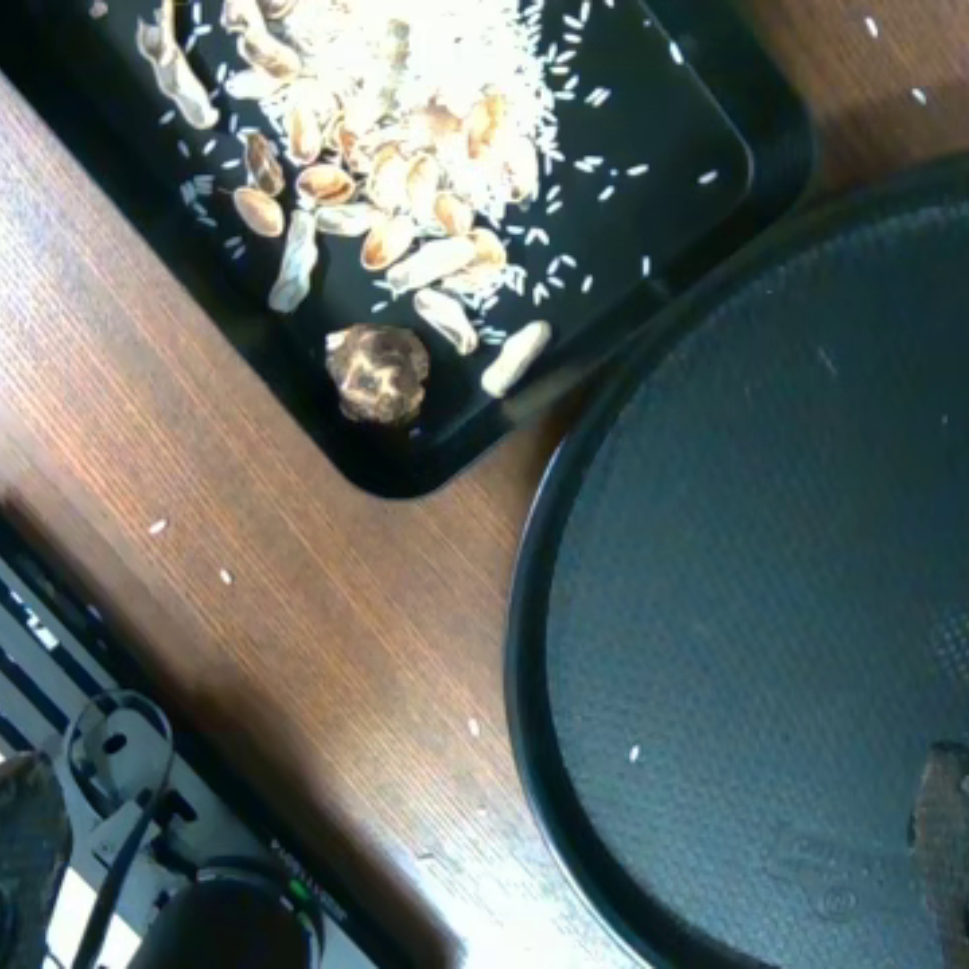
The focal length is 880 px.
Prompt: Work out how far the gripper fingertips are from the food scraps @ (375, 111). Report lengths in inches. Number only.
Response: 10.6

Prompt: Work out how far the gripper fingertips are from the shallow black tray @ (418, 467). Report lengths in inches. Number only.
Response: 9.4

